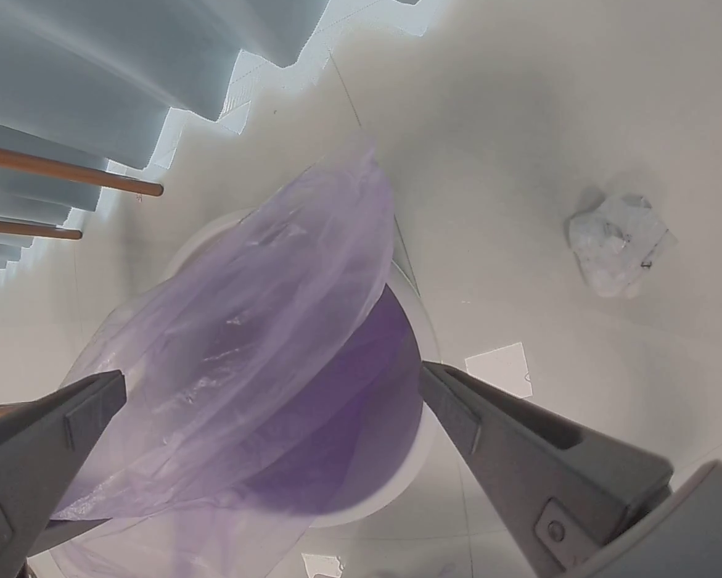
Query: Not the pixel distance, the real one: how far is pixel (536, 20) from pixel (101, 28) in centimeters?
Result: Around 57.7 centimeters
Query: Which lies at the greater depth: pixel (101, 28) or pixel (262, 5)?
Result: Pixel (262, 5)
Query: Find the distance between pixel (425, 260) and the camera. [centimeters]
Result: Around 40.9 centimeters
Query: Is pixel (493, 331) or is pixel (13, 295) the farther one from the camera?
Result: Pixel (13, 295)
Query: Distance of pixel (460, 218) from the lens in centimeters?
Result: Around 39.5 centimeters
